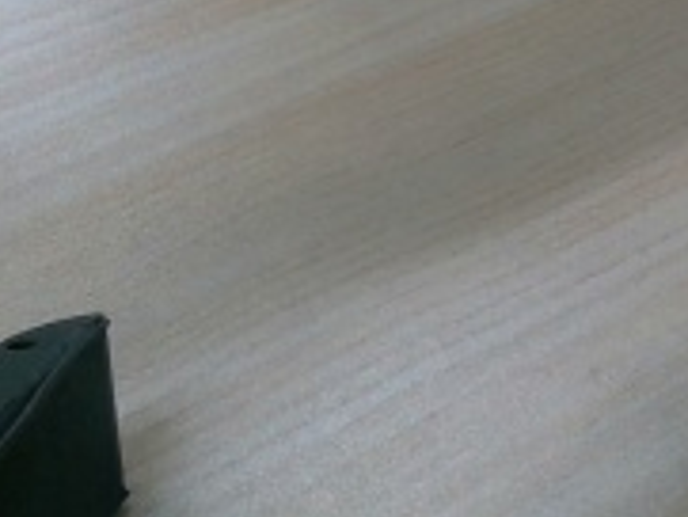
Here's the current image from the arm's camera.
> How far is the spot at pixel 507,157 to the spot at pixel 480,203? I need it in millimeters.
10 millimeters
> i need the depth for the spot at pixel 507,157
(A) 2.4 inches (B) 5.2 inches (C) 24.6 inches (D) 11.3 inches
B
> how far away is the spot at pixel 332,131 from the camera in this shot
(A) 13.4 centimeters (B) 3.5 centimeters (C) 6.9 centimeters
A
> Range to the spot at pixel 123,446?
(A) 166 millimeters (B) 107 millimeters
B
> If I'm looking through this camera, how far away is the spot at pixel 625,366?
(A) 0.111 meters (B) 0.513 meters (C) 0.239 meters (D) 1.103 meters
A
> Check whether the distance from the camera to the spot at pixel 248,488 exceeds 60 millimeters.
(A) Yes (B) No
A
